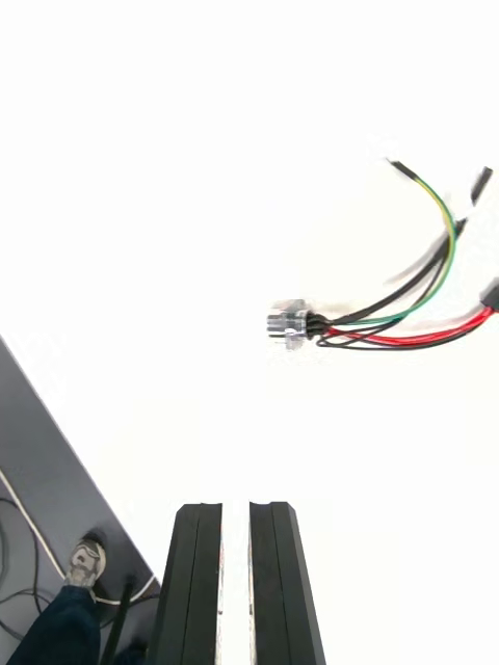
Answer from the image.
<question>Roughly how far is the socket @ (x=289, y=323) from the surface at (x=198, y=611) in the actual scene?</question>
<answer>8.8 in</answer>
<question>In terms of distance to the camera, which is greater: the surface at (x=43, y=91) or the socket @ (x=289, y=323)?</question>
<answer>the surface at (x=43, y=91)</answer>
<question>Give me the depth of the surface at (x=37, y=67).</question>
<answer>13.3 in</answer>
<question>Along the viewing direction, how far away is the surface at (x=331, y=268)?</question>
<answer>11.8 in</answer>
<question>Would you say the surface at (x=208, y=395) lies more than 10 in from where the camera is? (yes/no)</question>
<answer>yes</answer>
<question>i need the depth for the surface at (x=198, y=611)</question>
<answer>3.1 in</answer>
<question>What depth does the camera see the surface at (x=313, y=544) at?</question>
<answer>12.8 in</answer>
<question>I'd like to know the distance between the surface at (x=208, y=395) and the surface at (x=37, y=67).</question>
<answer>12.2 in</answer>
